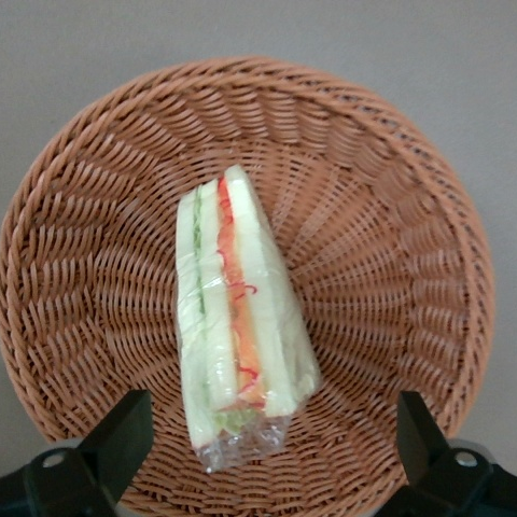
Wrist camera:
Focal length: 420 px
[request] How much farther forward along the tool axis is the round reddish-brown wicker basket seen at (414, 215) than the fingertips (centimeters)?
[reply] Approx. 10.7 centimeters.
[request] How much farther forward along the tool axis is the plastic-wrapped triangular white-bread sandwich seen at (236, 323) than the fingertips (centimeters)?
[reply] Approx. 3.3 centimeters.
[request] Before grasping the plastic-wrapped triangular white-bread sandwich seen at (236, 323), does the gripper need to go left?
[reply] Yes.
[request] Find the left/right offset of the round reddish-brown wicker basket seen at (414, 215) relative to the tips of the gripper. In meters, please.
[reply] 0.078 meters right.
